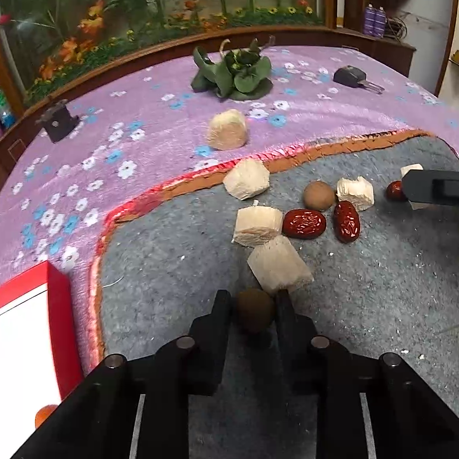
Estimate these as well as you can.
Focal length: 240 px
[request] quick one: in the image, would the purple flowered cloth at (139, 135) go down or up to get to the pale chunk at (277, 267)? Answer in JSON.
[reply] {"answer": "down"}
[request] camera-relative depth of the purple flowered cloth at (139, 135) versus the pale chunk at (277, 267): farther or closer? Answer in JSON.
[reply] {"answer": "farther"}
[request] Horizontal direction for moving the pale chunk at (277, 267) to the purple flowered cloth at (139, 135)? (left/right)
Answer in JSON.
[reply] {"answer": "left"}
[request] is the pale chunk at (277, 267) more than 4.6 centimetres across
Answer in JSON.
[reply] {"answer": false}
